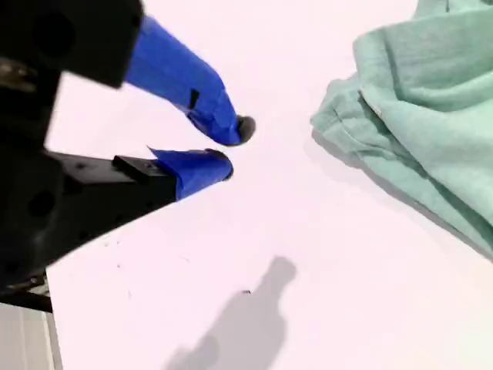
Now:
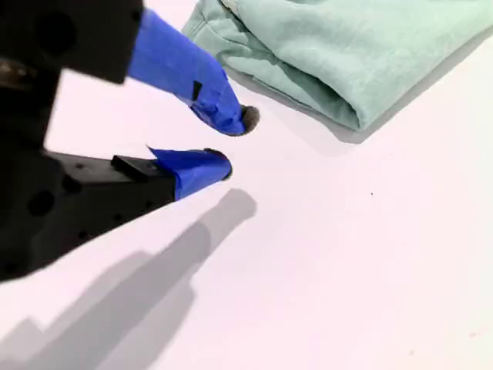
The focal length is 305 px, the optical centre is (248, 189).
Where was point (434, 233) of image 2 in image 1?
out of view
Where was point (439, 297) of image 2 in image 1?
out of view
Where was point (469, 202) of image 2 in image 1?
out of view
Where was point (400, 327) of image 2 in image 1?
out of view
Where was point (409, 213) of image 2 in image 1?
out of view
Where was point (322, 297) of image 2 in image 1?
out of view
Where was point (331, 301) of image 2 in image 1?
out of view
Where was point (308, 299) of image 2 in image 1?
out of view
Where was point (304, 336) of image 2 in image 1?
out of view
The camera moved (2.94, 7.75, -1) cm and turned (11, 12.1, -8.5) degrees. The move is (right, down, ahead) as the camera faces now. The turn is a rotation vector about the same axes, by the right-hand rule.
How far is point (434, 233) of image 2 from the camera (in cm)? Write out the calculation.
Same point in image 1: out of view, so can't triangulate
Depth ≈ 8.9 cm
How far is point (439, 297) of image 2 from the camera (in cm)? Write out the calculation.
Same point in image 1: out of view, so can't triangulate
Depth ≈ 7.9 cm
